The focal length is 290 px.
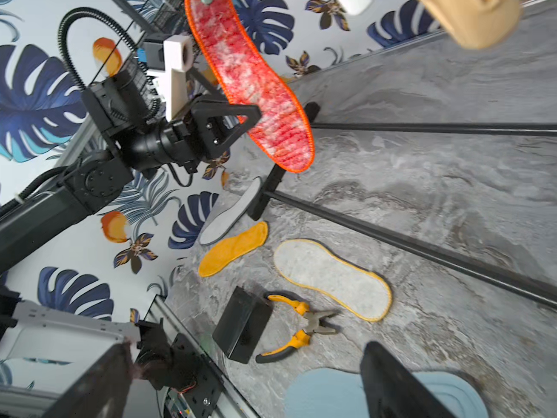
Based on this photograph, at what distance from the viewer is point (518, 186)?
0.39 m

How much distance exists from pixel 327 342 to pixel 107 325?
368 mm

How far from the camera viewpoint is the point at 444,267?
1.293 feet

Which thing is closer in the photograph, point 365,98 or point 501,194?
point 501,194

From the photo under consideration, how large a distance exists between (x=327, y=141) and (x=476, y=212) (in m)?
0.33

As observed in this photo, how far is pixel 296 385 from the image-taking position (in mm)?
438

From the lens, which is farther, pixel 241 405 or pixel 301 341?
pixel 241 405

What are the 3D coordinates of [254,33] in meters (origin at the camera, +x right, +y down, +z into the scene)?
(-0.074, -0.485, 0.825)

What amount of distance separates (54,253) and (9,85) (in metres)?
0.36

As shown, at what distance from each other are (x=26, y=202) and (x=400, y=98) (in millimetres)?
633

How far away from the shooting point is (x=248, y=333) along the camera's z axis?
1.664 ft

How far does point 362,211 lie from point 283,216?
18.3 centimetres

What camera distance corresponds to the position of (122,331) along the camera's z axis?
0.48m

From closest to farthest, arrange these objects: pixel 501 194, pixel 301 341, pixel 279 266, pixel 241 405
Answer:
pixel 501 194 < pixel 301 341 < pixel 241 405 < pixel 279 266

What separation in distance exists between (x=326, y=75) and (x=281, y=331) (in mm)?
615

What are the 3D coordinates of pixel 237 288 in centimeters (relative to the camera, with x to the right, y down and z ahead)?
(-8.2, 14.3, 55.3)

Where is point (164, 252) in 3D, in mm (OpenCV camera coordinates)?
(-344, 121, 828)

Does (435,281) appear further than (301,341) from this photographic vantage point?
No

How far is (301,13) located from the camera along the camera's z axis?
71.2 centimetres

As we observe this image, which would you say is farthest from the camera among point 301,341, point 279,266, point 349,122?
point 349,122

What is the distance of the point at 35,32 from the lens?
22.16 inches

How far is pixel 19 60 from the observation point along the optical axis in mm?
550

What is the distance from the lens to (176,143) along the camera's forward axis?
0.35 meters
